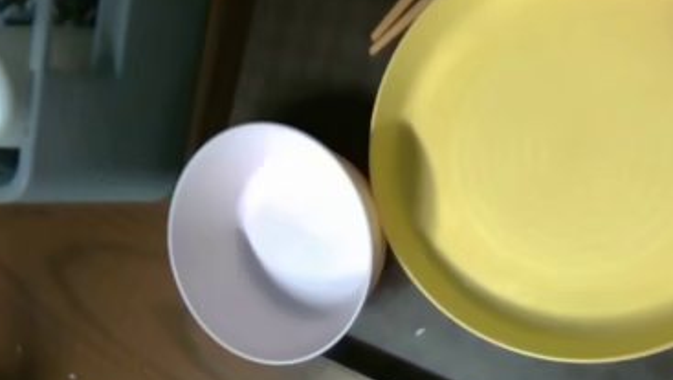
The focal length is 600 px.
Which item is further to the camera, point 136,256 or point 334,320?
point 136,256

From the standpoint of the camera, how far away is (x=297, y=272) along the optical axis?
1.111 feet

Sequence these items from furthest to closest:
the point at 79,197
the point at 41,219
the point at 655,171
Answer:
the point at 41,219, the point at 79,197, the point at 655,171

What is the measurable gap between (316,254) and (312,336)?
4.8cm

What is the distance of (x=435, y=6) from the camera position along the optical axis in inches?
10.99

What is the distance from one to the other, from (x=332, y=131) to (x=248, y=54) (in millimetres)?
70

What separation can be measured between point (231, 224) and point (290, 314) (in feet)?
0.204

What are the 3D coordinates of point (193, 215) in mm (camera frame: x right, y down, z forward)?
(-77, 14, 329)

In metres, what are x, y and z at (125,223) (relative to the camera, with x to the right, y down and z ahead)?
(-0.139, 0.022, 0.404)

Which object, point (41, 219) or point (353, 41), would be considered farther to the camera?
point (41, 219)

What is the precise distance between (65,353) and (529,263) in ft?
1.118

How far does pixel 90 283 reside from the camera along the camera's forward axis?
42.2 centimetres

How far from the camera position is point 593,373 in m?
0.269

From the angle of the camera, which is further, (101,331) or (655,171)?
(101,331)

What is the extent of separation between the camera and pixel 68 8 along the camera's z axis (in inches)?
12.04

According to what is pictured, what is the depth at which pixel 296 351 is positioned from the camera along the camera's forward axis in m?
0.298

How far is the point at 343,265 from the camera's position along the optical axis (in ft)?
1.065

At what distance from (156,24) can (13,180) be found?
110mm

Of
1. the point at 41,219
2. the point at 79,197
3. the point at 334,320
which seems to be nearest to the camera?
the point at 334,320

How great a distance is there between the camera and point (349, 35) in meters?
0.320

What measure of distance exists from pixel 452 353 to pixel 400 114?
0.411 feet

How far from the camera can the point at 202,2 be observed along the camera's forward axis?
1.173 feet

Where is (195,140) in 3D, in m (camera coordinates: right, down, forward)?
(-0.084, -0.029, 0.369)
